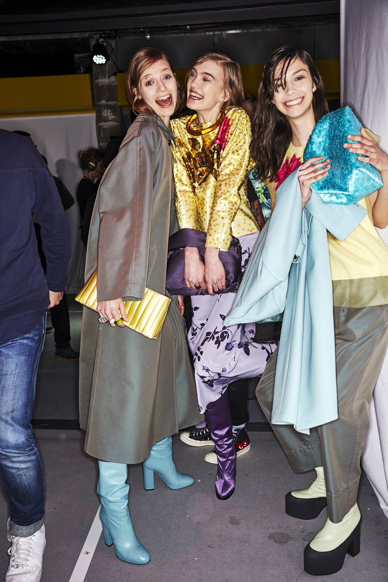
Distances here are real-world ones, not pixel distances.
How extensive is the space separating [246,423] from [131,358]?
4.29ft

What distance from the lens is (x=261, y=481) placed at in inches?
87.2

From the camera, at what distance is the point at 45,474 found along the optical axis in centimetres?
235

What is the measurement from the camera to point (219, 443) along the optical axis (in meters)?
2.08

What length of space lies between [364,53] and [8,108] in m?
6.45

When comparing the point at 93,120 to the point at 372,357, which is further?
the point at 93,120

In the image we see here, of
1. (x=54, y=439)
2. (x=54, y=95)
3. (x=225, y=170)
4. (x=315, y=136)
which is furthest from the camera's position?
(x=54, y=95)

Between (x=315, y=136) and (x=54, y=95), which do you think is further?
(x=54, y=95)

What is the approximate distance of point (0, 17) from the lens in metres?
2.21

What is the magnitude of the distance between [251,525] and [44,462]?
113 cm

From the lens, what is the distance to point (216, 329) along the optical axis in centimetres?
196

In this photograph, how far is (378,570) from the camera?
165 cm

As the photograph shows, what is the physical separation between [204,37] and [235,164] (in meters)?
6.16

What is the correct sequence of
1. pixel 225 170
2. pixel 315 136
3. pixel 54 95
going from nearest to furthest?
pixel 315 136 → pixel 225 170 → pixel 54 95

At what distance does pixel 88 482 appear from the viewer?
2.27 metres

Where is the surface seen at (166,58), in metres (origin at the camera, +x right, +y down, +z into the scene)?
(-0.10, -0.85, 1.75)

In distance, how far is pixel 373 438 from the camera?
76.3 inches

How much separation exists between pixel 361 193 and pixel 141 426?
1.05 metres

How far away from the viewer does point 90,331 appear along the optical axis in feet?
5.78

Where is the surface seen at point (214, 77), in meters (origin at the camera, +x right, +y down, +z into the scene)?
(0.08, -0.81, 1.81)

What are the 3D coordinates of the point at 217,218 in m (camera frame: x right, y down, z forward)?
(0.09, -0.27, 1.76)

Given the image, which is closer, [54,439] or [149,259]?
[149,259]

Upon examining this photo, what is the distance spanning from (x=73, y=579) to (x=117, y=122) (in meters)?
6.81
